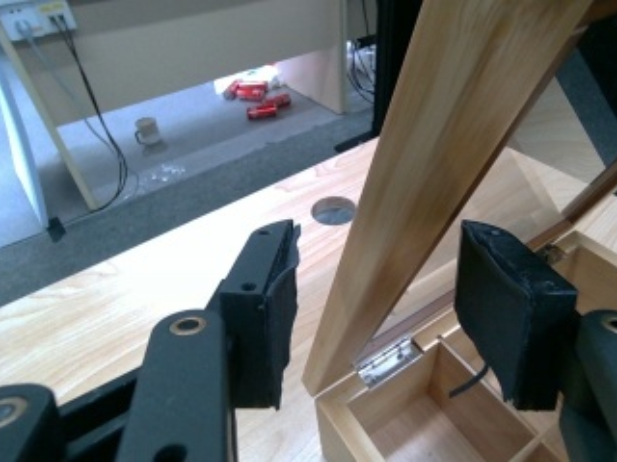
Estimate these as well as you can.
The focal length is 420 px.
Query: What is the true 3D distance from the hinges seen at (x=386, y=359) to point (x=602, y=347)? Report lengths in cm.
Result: 18.4
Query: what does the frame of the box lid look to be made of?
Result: It looks like light-coloured wood.
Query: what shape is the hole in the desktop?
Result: Round
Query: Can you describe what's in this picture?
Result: A black two-fingered gripper is over a desk by an open wooden box with a clear lid and divided compartments, with a mug and some red cans on the floor beyond.
